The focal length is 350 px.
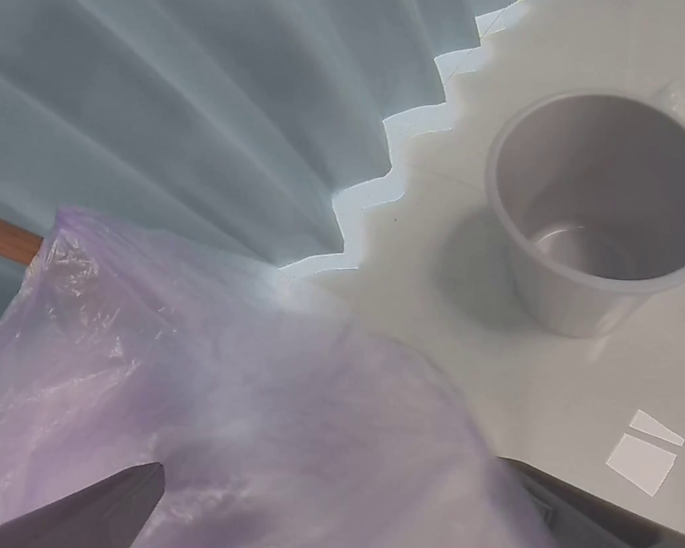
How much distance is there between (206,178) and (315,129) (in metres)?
0.20

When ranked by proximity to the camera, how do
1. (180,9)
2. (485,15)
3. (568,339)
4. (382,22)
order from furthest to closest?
1. (485,15)
2. (382,22)
3. (568,339)
4. (180,9)

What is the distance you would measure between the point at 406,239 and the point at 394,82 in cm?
31.4

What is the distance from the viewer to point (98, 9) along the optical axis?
0.759 feet

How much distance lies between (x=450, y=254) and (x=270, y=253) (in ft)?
1.05

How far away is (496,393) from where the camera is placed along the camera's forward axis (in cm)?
44.4

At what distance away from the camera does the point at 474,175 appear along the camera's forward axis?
603mm

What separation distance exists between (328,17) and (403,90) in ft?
0.69

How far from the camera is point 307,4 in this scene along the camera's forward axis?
1.468ft

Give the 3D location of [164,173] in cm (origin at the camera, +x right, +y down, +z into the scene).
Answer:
(-24.6, -14.4, 43.9)

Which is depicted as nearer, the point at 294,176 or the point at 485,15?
the point at 294,176

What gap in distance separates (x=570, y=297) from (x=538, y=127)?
0.611 ft

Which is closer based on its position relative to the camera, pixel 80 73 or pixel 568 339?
pixel 80 73

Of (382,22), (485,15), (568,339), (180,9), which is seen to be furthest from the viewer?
(485,15)

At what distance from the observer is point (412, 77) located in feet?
2.03

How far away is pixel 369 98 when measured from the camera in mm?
635

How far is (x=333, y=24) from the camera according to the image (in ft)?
1.71

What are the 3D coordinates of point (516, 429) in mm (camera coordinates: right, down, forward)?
(236, 204, 411)

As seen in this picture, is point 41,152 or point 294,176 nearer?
point 41,152

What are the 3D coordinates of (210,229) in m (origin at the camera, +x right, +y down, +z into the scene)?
(-0.215, -0.075, 0.539)

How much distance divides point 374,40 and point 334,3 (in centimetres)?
10.0

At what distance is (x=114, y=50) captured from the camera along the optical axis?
0.27m

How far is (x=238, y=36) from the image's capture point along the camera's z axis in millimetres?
396
